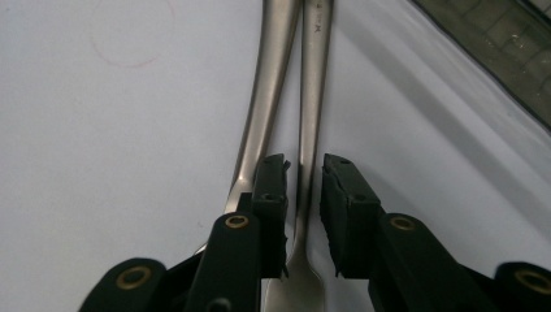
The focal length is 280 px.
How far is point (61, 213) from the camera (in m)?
0.118
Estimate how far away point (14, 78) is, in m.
0.127
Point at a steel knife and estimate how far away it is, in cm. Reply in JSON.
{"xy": [269, 85], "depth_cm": 11.7}
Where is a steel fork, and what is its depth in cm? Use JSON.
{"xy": [309, 117], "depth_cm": 11.5}
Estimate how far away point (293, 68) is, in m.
0.120
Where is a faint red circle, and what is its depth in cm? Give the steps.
Location: (131, 31)
Edges: (91, 33), (169, 33)
Apparent span = 169 - 91 = 78 px
True span ~ 3.6 cm
Depth = focal length * true span / apparent span = 280 * 3.6 / 78 = 12.9 cm
